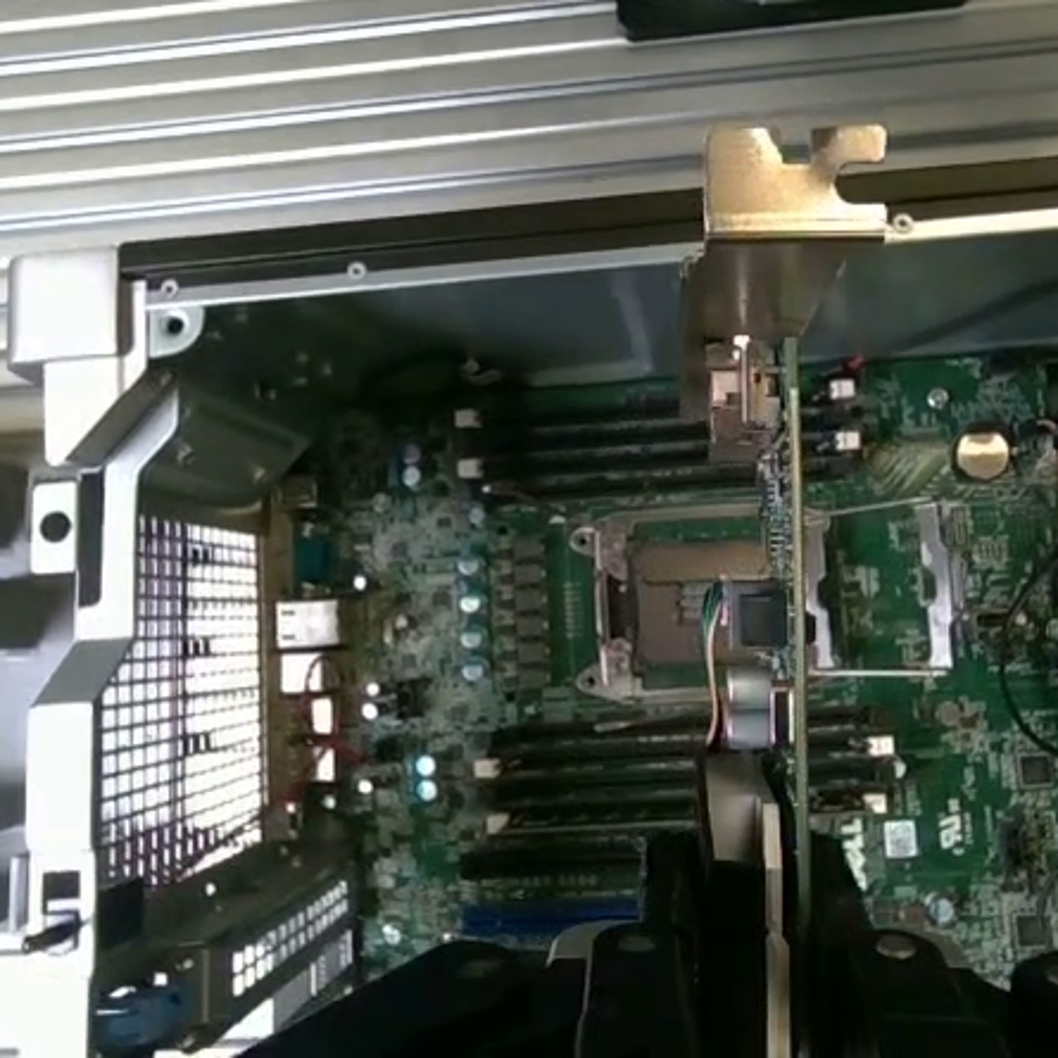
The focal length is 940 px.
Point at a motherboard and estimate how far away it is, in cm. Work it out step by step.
Location: (564, 571)
Edges: (347, 698), (995, 668)
Apparent size = √((995 − 347)² + (698 − 668)²) = 649 px
True size ≈ 25.5 cm
Depth = focal length × true size / apparent size = 940 × 25.5 / 649 = 36.9 cm
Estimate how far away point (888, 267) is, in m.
0.258
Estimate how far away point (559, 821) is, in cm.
35.8
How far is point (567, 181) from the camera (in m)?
0.418
